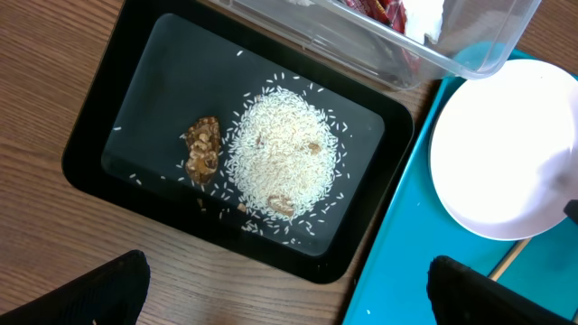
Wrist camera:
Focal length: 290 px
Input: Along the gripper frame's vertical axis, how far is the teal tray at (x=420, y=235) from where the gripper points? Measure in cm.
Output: Move the gripper 14.1 centimetres down.
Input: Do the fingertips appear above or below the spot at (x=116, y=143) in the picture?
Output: In the picture, the fingertips are below the spot at (x=116, y=143).
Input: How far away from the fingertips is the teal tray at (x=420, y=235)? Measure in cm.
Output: About 27.3 centimetres straight-line.
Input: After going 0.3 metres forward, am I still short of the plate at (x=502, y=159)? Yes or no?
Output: No
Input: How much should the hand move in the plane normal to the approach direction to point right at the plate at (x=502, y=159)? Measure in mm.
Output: You'd move 232 millimetres right and 64 millimetres down.
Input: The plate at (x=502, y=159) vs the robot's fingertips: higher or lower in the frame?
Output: The plate at (x=502, y=159) is higher in the frame.
